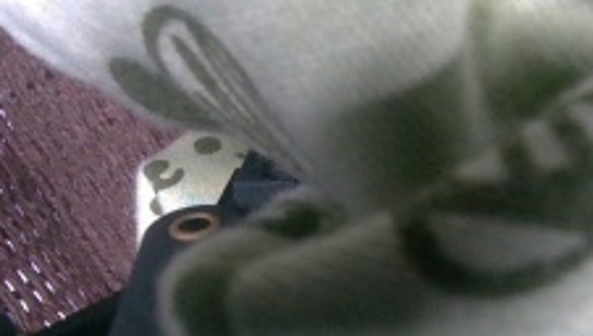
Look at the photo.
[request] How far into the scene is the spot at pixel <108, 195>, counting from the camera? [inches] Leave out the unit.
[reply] 12.5
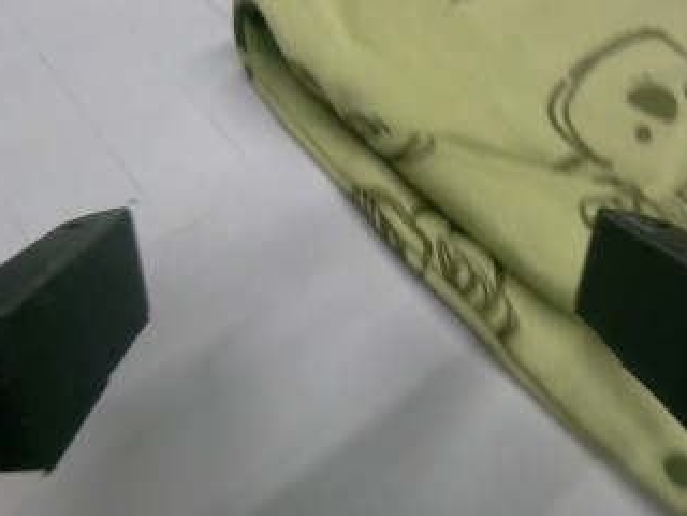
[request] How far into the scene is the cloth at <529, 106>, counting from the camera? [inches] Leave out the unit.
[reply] 5.2
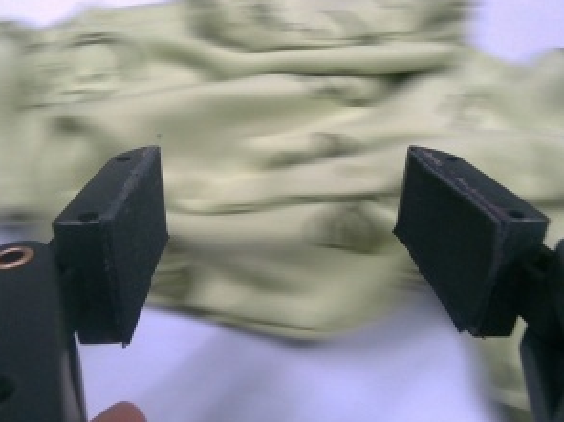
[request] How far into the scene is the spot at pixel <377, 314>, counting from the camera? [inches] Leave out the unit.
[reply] 5.6
